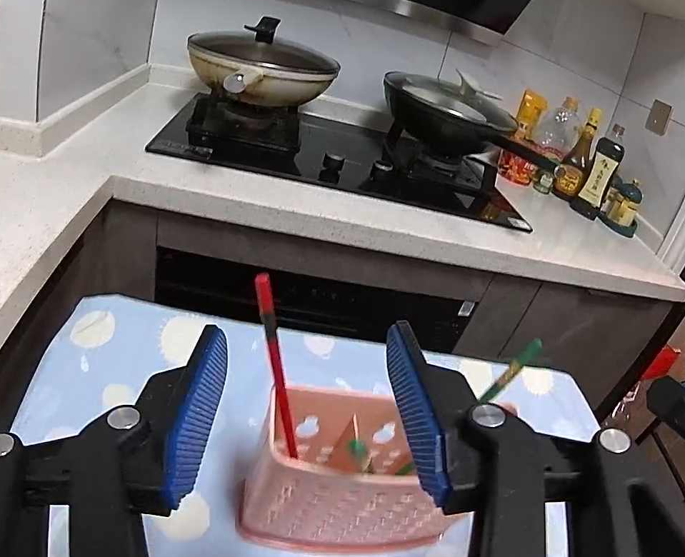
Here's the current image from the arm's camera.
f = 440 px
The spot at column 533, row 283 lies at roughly 0.802 meters from the camera.
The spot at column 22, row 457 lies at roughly 0.064 meters from the camera.
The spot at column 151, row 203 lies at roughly 0.614 meters from the camera.
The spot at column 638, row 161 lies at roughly 1.092 meters from the camera.
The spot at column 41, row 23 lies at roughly 0.439 meters from the camera.
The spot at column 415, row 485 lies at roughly 0.244 meters from the camera.
